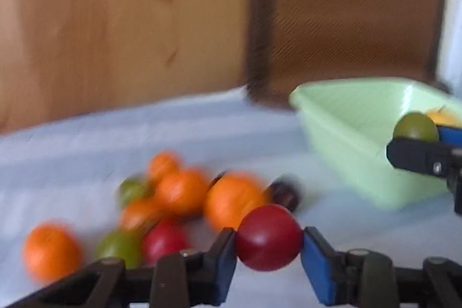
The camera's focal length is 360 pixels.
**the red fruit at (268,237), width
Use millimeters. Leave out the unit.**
28

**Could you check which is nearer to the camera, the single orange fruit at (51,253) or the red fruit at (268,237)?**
red fruit

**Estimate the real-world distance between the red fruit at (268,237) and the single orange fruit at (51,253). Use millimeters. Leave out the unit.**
130

